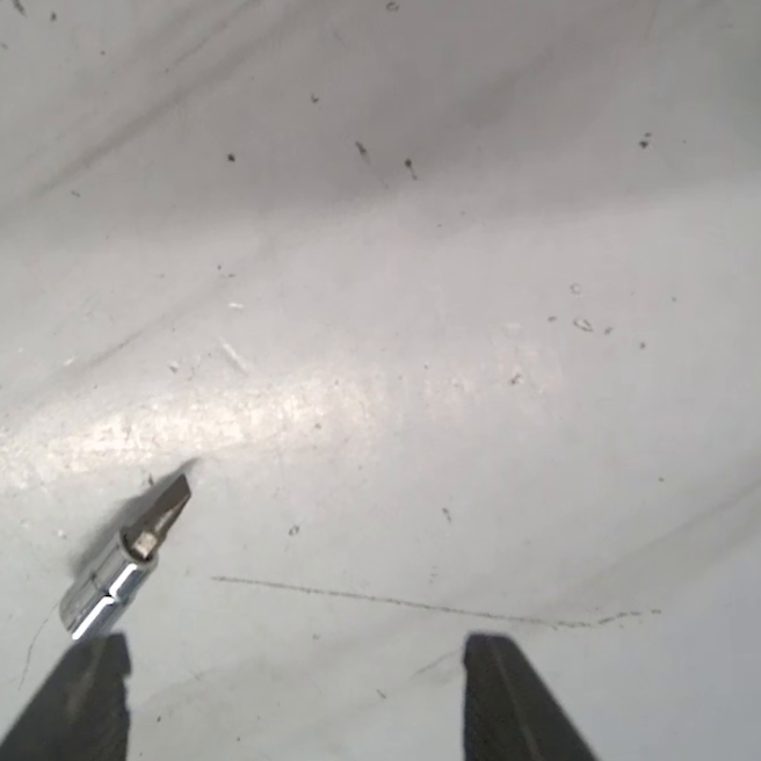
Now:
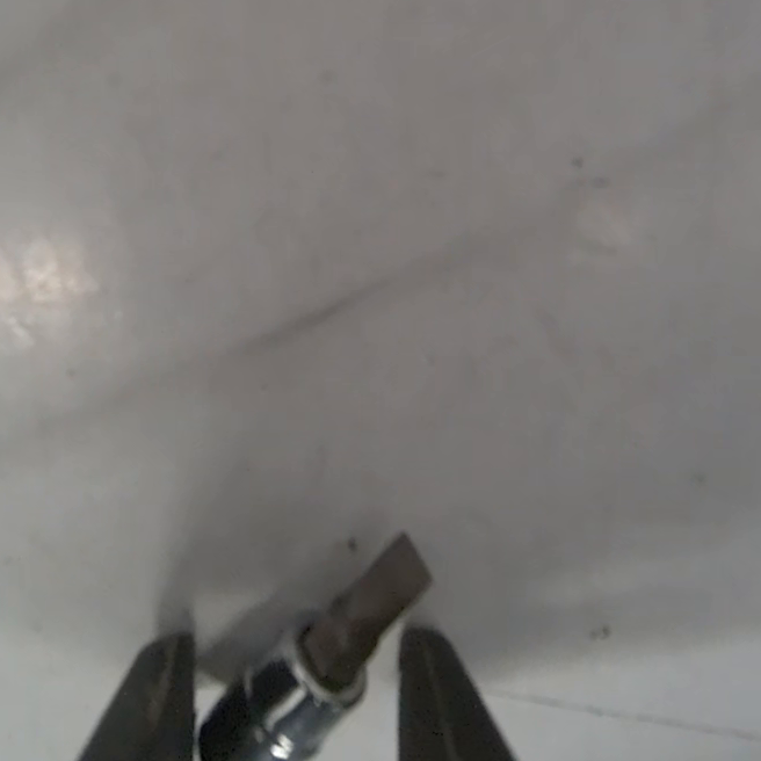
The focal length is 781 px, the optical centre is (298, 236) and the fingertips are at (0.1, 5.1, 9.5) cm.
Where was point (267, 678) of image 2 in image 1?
[106, 561]
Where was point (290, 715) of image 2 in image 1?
[120, 581]
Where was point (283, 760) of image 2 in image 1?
[112, 604]
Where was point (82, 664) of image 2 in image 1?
[10, 582]
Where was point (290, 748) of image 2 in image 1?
[118, 598]
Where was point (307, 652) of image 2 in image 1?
[129, 544]
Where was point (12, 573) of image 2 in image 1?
out of view
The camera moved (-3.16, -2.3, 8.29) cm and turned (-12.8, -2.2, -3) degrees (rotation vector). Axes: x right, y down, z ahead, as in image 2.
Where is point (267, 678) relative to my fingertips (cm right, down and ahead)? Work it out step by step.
In image 1: (106, 561)
Lens distortion: small
With the camera's turn undone = (106, 561) rotated by (12.8, 2.2, 3) degrees = (137, 360)
Parallax in y = 360 - 678 = -318 px
Pixels from centre = 360 - 236 = 124 px
Depth = (focal length * move down - pixels from centre * move ahead) / parallax = (781 * (-2.3) - 124 * 8.29) / (-318) = (-1796.3 - 1027.96) / (-318) = -2824.26 / (-318) = 8.9 cm
Right of the camera: about -0.4 cm
Down from the camera: about 4.7 cm
Offset = (right, down, depth) - fingertips = (-0.4, 4.7, 8.9) - (0.1, 5.1, 9.5) = (-0.5, -0.4, -0.6) cm
Between the fingers? yes
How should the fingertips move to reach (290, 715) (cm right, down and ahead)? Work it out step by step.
In image 1: (120, 581)
Lens distortion: small
With the camera's turn undone = (120, 581) rotated by (12.8, 2.2, 3) degrees = (150, 378)
Parallax in y = 378 - 715 = -337 px
Pixels from centre = 378 - 236 = 142 px
Depth = (focal length * move down - pixels from centre * move ahead) / parallax = (781 * (-2.3) - 142 * 8.29) / (-337) = (-1796.3 - 1177.18) / (-337) = -2973.48 / (-337) = 8.8 cm
Right of the camera: about -0.1 cm
Down from the camera: about 5.1 cm
Offset = (right, down, depth) - fingertips = (-0.1, 5.1, 8.8) - (0.1, 5.1, 9.5) = (-0.2, 0.0, -0.7) cm
Between the fingers? yes
